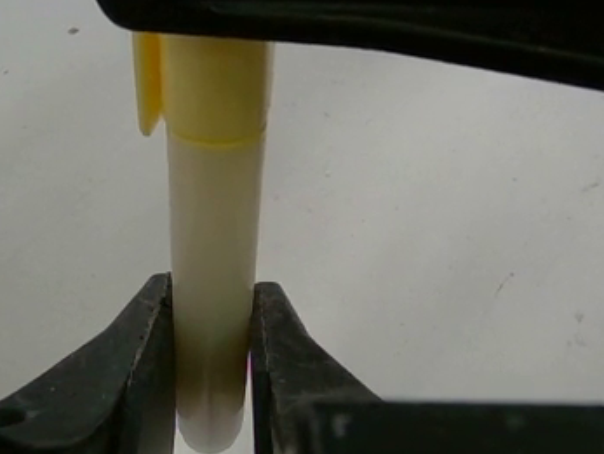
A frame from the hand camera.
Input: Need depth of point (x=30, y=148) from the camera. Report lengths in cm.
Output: About 40.2 cm
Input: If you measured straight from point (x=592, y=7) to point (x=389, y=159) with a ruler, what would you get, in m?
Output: About 0.389 m
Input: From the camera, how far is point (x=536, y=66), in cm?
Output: About 7.9 cm
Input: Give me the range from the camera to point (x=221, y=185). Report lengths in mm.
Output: About 103 mm
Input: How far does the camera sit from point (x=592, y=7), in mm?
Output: About 75 mm
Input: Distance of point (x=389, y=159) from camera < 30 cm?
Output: No
